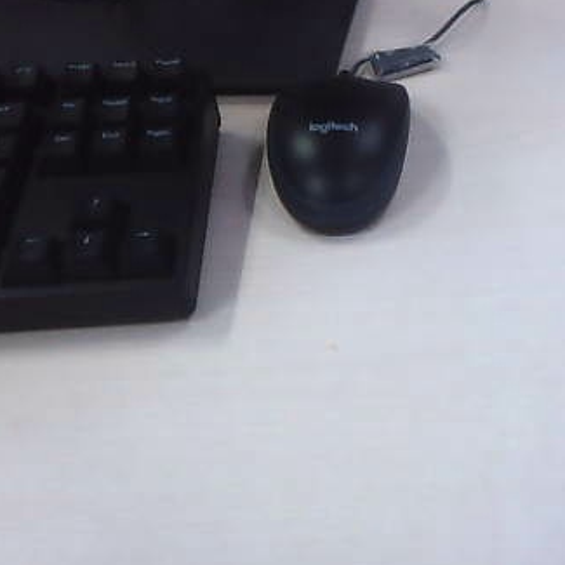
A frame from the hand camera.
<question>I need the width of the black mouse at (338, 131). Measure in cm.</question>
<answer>6</answer>
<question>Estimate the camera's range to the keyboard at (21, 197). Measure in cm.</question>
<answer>31</answer>
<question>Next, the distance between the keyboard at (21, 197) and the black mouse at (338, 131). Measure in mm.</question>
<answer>127</answer>
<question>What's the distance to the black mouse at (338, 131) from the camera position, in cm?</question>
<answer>32</answer>
